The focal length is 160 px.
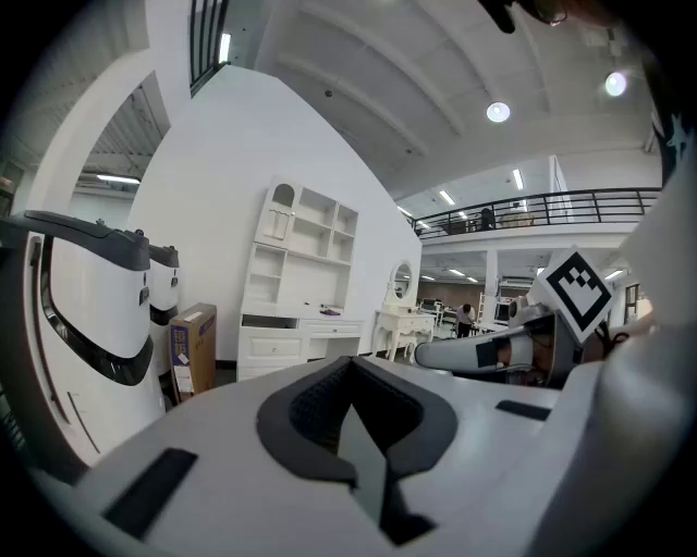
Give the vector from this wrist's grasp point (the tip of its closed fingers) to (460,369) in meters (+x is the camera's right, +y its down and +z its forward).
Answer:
(0.085, 0.021, 0.000)

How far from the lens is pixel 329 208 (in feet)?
5.720

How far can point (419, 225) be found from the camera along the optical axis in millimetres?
4796

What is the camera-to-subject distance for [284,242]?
1354 millimetres

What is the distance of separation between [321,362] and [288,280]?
64.53 inches

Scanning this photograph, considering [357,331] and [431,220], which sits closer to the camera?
[357,331]

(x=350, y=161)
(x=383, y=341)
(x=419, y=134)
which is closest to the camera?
(x=350, y=161)

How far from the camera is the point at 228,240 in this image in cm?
128.3

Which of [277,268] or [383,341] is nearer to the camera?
[277,268]

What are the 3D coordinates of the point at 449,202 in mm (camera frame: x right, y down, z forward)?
(3348, -2508, 4646)

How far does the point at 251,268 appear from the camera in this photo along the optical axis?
48.40 inches

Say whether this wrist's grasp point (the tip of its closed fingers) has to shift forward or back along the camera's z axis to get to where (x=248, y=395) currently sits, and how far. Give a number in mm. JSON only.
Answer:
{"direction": "back", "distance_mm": 51}

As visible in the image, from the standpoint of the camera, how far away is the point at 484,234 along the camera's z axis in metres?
3.313

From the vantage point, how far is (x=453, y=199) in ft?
14.942

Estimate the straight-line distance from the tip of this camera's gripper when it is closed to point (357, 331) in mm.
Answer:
1349

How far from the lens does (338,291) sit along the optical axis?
187.3 cm

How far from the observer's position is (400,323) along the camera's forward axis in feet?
6.465

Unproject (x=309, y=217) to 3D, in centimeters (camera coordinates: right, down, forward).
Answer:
(-41.1, -67.9, 171.8)

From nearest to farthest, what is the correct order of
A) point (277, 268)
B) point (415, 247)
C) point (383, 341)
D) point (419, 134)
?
point (277, 268) < point (383, 341) < point (415, 247) < point (419, 134)

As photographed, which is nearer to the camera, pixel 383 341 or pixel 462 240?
pixel 383 341

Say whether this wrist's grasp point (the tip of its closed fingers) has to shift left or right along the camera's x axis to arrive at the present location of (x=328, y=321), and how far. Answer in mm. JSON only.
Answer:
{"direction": "left", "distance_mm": 154}

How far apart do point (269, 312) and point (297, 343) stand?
0.348 meters

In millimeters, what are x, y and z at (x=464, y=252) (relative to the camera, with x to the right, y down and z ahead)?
(3164, -703, 3891)

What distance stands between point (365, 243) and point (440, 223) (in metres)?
3.718

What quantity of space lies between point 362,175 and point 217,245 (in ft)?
6.529

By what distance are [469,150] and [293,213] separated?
5029mm

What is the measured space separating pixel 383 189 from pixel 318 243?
143.6 centimetres
